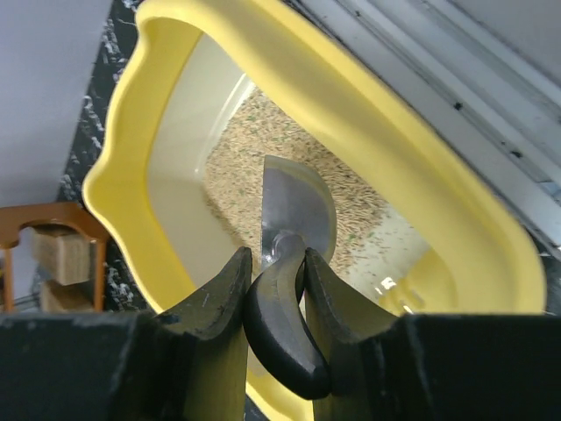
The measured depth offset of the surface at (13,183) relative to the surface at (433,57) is 41 centimetres.
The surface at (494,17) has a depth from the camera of 27 centimetres.
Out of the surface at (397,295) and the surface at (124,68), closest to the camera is the surface at (397,295).
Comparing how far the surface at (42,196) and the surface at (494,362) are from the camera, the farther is the surface at (42,196).
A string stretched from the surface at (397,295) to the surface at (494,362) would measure 23 centimetres.
